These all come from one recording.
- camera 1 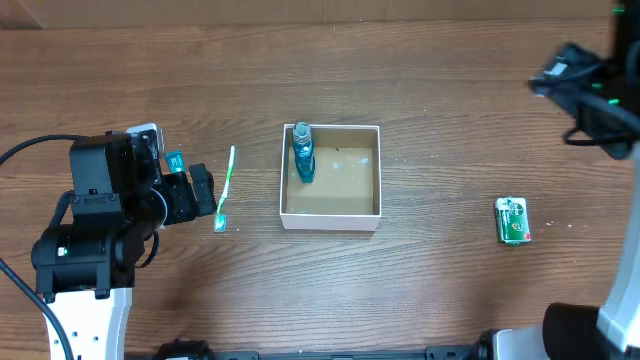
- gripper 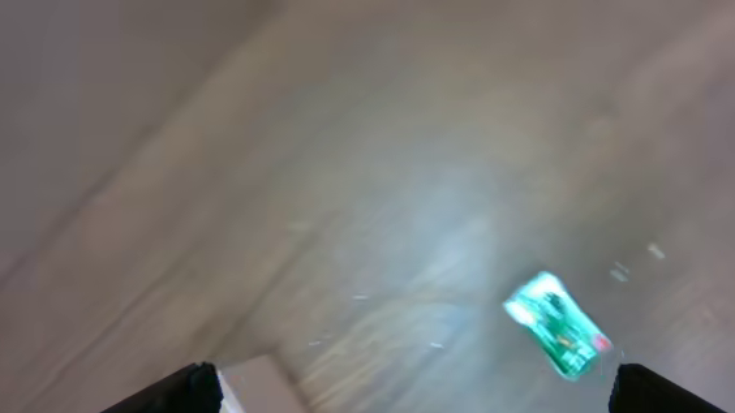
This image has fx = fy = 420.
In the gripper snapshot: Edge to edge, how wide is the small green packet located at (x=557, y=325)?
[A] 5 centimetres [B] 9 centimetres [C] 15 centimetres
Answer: A
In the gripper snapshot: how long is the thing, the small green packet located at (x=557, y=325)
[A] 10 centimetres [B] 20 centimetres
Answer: A
